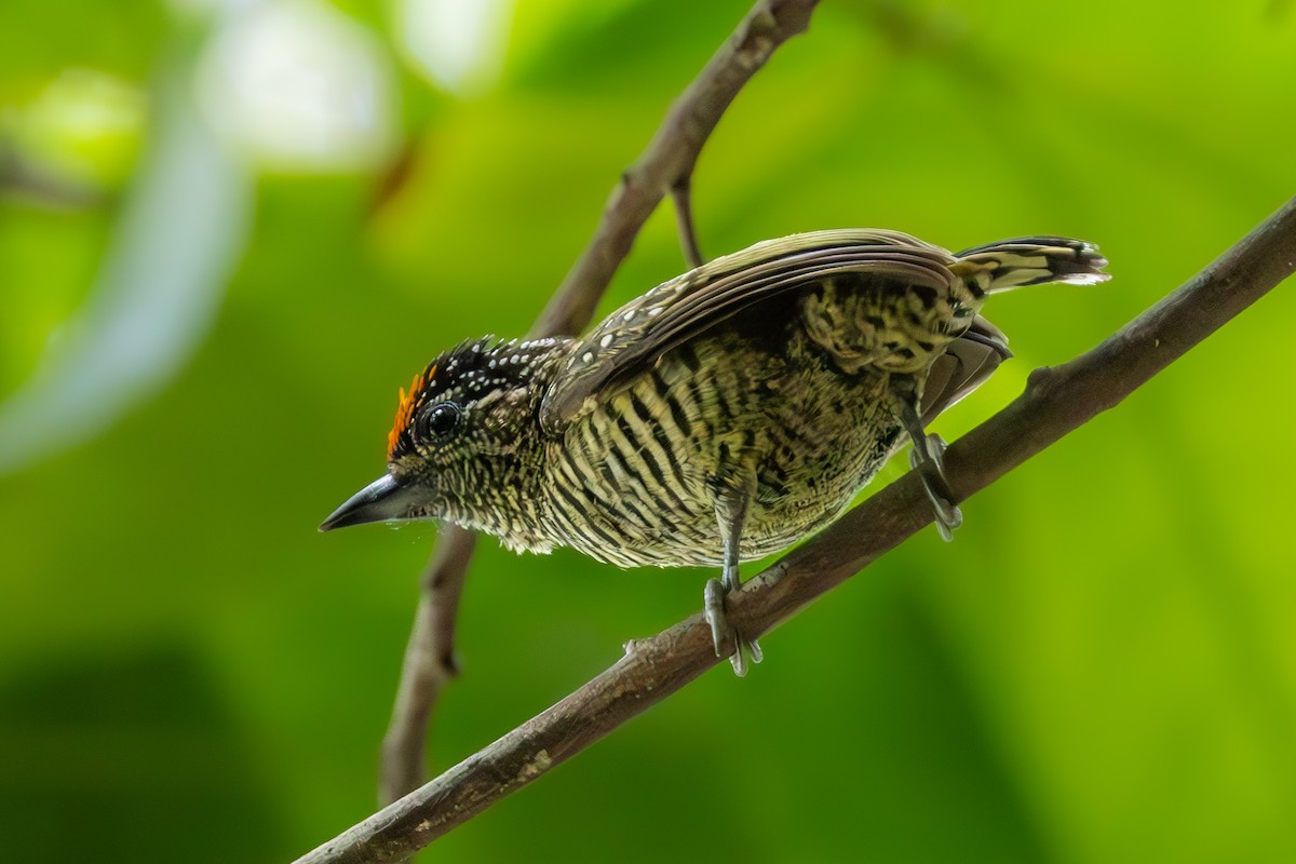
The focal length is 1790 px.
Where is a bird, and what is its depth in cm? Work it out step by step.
Pixel: (715, 404)
Opposite edges: (320, 527), (1104, 274)
Size in the image = √((1104 − 320)² + (527 − 274)²) = 824 px
Actual size ≈ 8.6 cm
Depth = focal length × actual size / size in the image = 1790 × 8.6 / 824 = 18.7 cm
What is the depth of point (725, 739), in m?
0.264
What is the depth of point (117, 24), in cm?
25.2
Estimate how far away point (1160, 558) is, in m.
0.222
